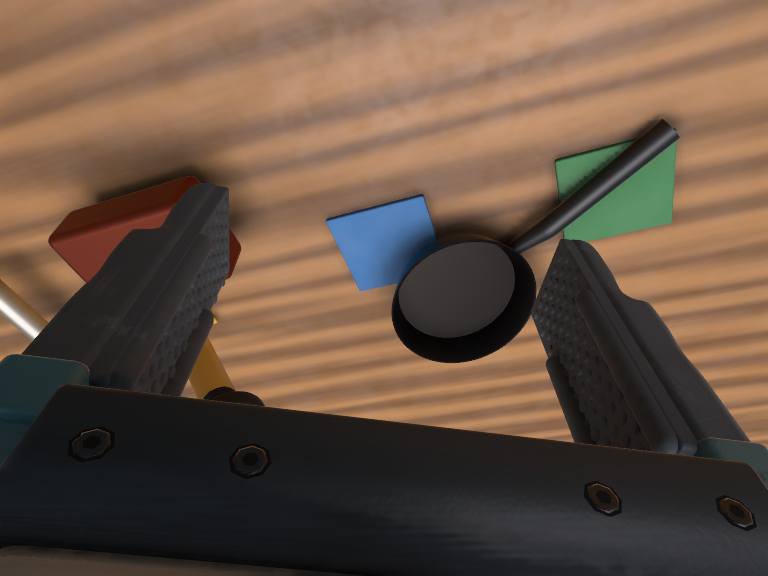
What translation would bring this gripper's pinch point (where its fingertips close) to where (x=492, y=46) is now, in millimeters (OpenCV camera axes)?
(81, -176, 241)

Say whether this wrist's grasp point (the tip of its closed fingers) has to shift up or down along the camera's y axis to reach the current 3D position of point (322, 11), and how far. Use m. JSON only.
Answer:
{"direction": "up", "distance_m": 0.196}

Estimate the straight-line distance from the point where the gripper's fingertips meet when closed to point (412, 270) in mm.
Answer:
371

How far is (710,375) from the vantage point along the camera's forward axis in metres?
0.657

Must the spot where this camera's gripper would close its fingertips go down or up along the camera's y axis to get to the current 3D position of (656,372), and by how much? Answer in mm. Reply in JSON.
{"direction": "down", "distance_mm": 27}

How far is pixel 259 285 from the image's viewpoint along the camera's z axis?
1.887 ft

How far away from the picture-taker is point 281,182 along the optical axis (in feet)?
1.586

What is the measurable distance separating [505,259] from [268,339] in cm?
30.5

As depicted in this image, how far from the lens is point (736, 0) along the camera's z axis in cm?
36.8

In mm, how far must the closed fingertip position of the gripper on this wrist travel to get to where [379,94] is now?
309

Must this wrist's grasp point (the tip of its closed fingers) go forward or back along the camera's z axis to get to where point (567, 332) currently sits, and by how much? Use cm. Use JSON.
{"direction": "back", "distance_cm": 1.8}

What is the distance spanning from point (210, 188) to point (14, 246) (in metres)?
0.540

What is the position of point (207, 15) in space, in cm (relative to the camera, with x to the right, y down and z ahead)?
(-13.3, -20.5, 38.6)

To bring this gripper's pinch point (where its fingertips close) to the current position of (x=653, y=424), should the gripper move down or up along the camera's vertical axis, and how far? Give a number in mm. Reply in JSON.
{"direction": "down", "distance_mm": 35}

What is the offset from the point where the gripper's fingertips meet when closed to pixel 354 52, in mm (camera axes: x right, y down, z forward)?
(-25, -174, 248)

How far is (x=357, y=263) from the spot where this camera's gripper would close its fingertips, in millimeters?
387

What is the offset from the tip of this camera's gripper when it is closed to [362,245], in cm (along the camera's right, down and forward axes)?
(-2.4, -3.3, 36.9)

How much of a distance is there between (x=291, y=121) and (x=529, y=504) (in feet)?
1.403

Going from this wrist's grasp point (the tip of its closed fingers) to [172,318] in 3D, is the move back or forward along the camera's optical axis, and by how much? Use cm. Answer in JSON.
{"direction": "back", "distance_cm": 5.5}

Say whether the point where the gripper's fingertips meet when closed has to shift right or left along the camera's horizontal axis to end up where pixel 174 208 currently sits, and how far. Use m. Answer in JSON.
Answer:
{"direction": "left", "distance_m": 0.054}
